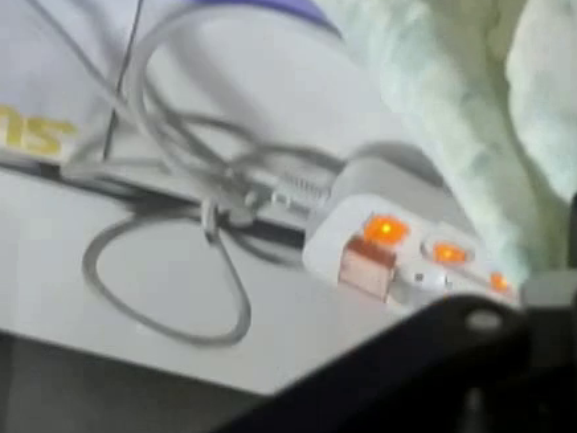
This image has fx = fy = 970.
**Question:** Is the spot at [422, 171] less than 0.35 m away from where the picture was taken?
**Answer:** no

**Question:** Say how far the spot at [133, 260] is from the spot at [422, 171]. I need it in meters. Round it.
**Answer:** 0.21 m

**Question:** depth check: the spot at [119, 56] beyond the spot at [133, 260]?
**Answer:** no

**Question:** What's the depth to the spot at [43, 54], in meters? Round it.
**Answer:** 0.56 m

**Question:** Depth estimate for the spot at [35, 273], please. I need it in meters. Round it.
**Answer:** 0.70 m

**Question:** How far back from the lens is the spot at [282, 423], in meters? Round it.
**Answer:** 0.10 m

